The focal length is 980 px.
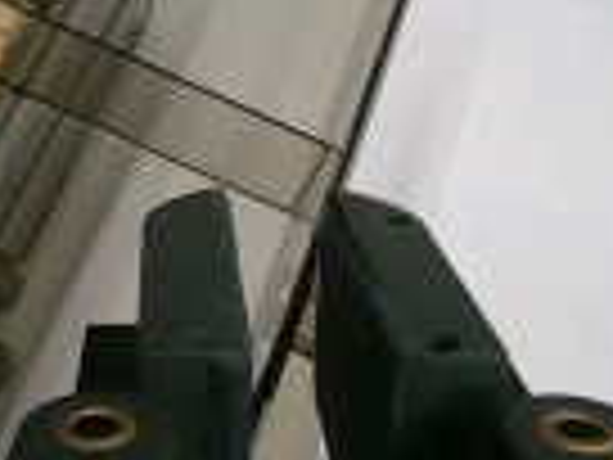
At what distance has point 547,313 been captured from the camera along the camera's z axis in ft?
0.79

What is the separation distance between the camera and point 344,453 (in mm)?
91

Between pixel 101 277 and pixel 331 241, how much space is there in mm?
114

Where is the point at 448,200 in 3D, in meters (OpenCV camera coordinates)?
(0.034, -0.007, 0.247)

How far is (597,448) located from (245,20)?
7.71 inches

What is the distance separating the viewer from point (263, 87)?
242 millimetres

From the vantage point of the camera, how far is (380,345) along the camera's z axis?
82 millimetres

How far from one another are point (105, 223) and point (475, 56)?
119mm

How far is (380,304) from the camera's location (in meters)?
0.09

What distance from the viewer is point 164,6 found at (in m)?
0.25

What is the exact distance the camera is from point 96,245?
206mm

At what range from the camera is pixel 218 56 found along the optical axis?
243 mm

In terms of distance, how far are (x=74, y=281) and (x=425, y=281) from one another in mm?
126

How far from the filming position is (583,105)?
0.909 ft

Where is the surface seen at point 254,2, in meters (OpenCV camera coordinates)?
(-0.014, -0.060, 0.254)

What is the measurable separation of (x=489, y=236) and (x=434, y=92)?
0.04 metres

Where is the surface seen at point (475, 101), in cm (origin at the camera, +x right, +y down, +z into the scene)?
(4.4, -3.4, 26.6)
